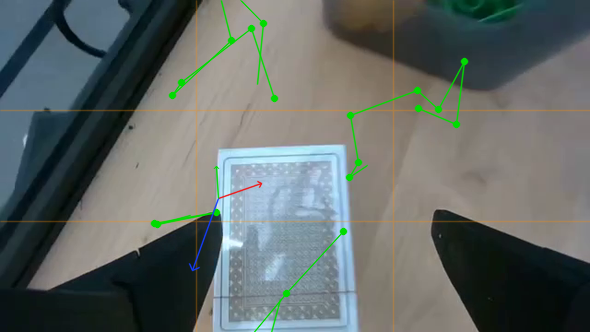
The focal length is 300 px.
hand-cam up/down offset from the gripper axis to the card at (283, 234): 2 cm down.
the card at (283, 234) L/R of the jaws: Left.
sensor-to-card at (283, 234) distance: 14 cm.
